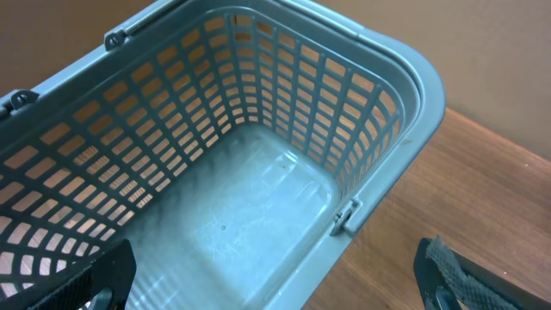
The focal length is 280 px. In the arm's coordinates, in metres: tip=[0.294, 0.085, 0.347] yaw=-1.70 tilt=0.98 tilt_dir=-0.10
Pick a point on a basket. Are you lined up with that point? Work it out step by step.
Basket: pixel (217, 145)
Going straight down, the gripper lands at: (279, 281)
Offset right in the image: about -0.117 m
Offset up in the image: about 0.246 m
Image right, in the arm's axes = (cos(yaw), sin(yaw)) = (cos(-1.70), sin(-1.70)) = (-0.129, -0.992)
Image up, in the arm's axes = (-sin(yaw), cos(yaw)) = (0.992, -0.129)
Move = offset right * image right + offset up * image up = -0.117 * (-0.129, -0.992) + 0.246 * (0.992, -0.129) = (0.259, 0.084) m
Target = tip + move = (0.294, 0.085) + (0.259, 0.084) = (0.553, 0.169) m
Length of the move = sqrt(0.259^2 + 0.084^2) = 0.272 m
Lined up (within 0.02 m)? 0.272 >= 0.02, so no
